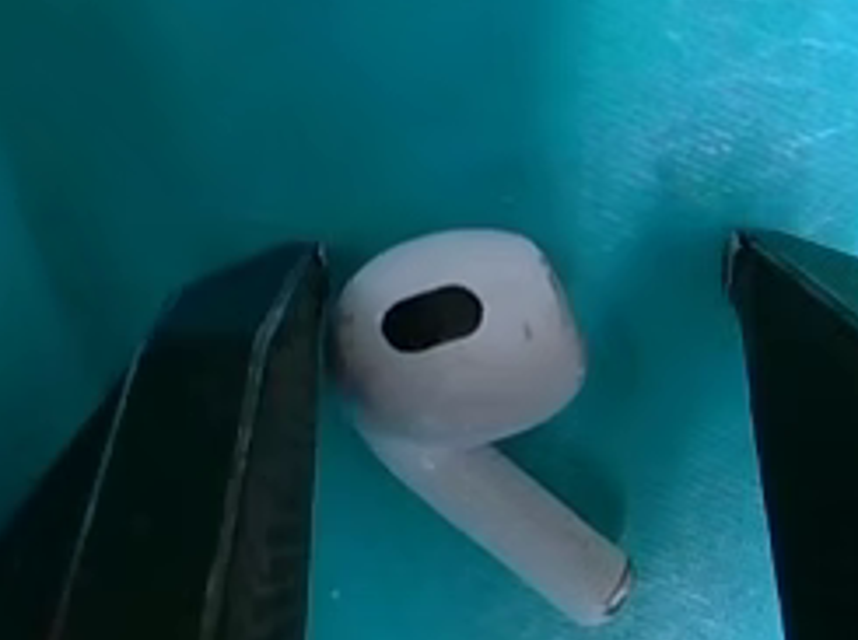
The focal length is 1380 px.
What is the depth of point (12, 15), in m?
0.103
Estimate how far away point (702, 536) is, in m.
0.107
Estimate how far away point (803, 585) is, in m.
0.082
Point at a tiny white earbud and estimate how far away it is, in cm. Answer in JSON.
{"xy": [453, 358], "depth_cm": 9.4}
